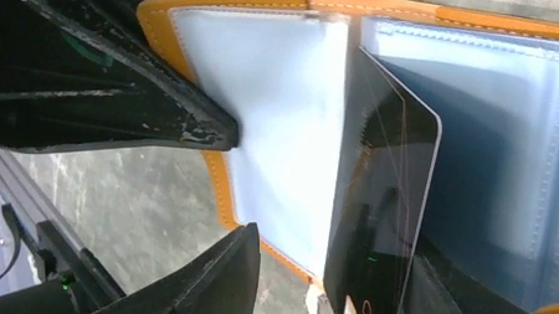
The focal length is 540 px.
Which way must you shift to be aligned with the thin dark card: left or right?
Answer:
right
